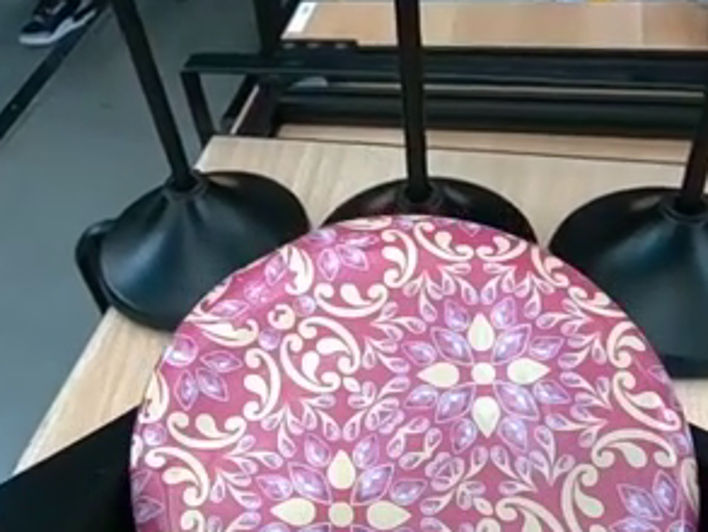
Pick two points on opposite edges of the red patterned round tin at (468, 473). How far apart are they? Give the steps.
Real size ≈ 6.1 cm
Edge pixels: (131, 473), (694, 473)
Size in the image = 694 - 131 = 563 px
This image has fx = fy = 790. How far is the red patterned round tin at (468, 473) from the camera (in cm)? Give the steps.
Depth = focal length × real size / size in the image = 790 × 6.1 / 563 = 8.6 cm
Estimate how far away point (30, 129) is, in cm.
218.3
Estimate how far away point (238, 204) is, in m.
0.24
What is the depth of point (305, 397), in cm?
8.8
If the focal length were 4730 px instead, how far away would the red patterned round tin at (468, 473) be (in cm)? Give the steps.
Depth = focal length × real size / size in the image = 4730 × 6.1 / 563 = 51.2 cm
